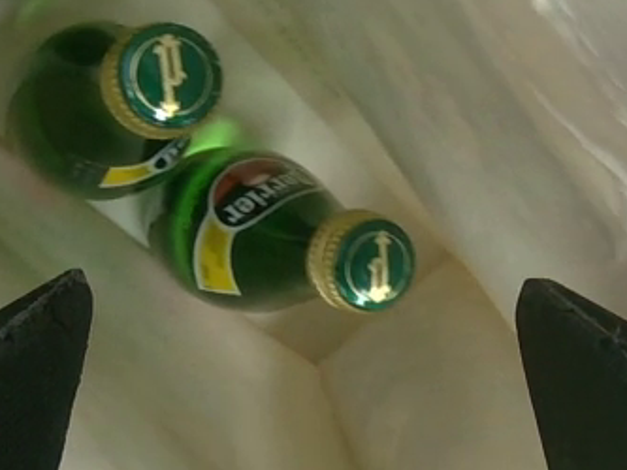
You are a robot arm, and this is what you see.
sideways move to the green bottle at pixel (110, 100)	left 4.7 centimeters
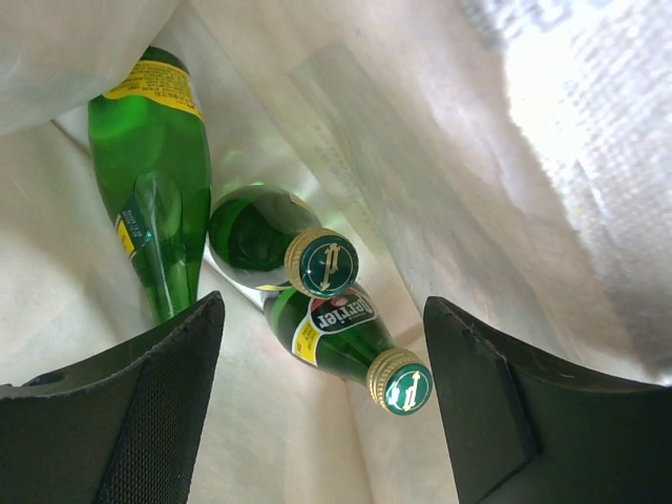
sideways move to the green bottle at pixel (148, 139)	left 9.9 centimeters
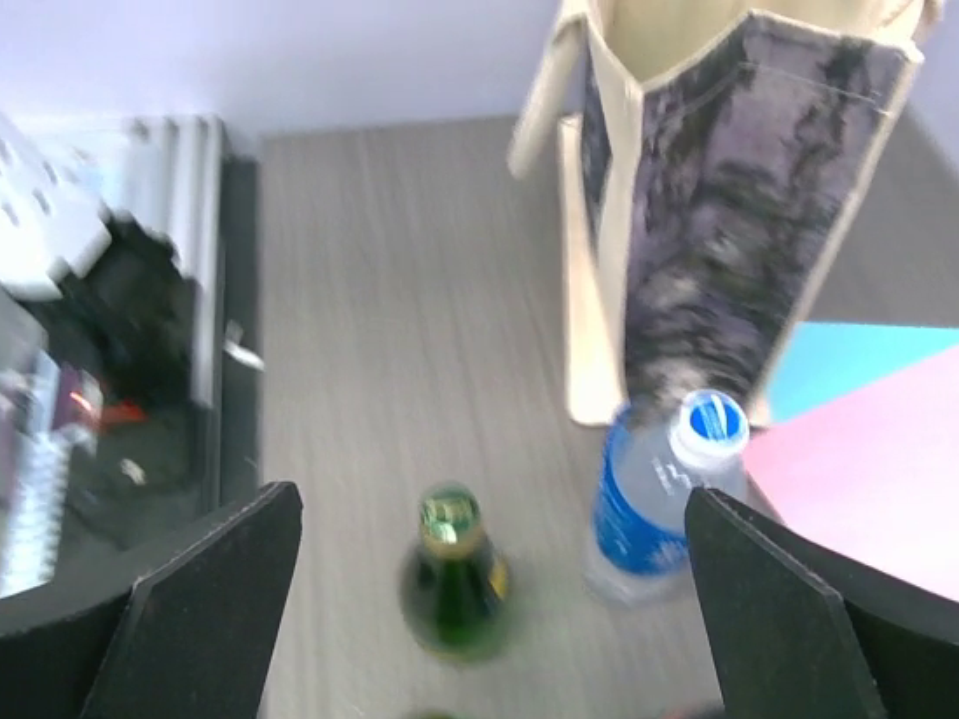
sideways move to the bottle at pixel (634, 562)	right 7.3 centimeters
